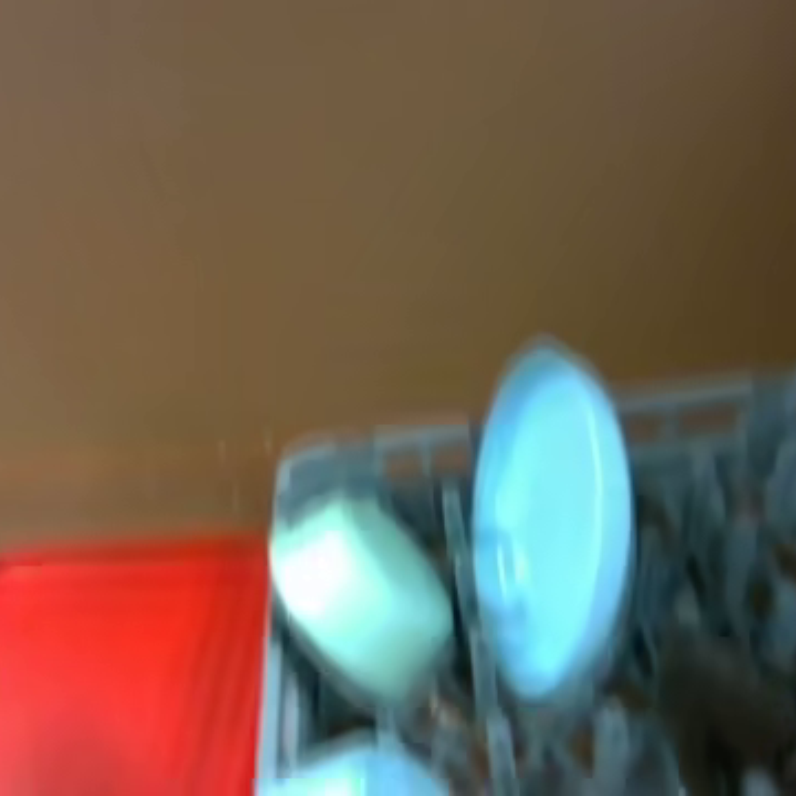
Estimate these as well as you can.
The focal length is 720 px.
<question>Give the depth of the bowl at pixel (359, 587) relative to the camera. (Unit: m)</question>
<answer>0.373m</answer>
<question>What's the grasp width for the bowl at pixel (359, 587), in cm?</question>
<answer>11.0cm</answer>
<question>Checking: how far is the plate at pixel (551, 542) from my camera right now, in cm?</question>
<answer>41.7cm</answer>
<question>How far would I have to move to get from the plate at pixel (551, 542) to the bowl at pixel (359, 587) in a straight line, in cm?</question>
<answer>12.3cm</answer>
